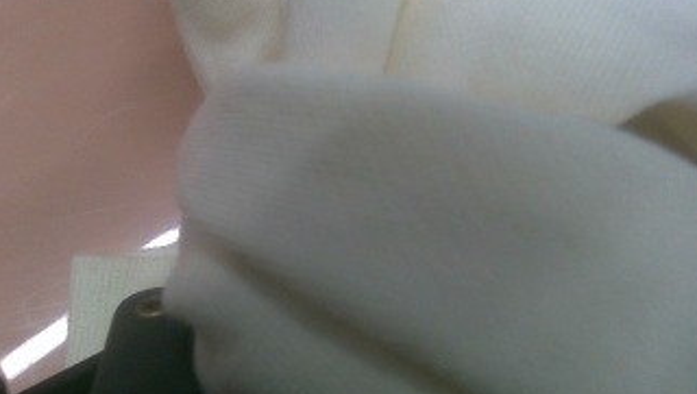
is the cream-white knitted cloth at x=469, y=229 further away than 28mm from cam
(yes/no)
yes
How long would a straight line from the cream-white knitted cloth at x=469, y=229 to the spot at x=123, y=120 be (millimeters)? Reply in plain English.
103mm
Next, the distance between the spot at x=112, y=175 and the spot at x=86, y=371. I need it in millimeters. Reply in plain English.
About 63mm, straight-line.
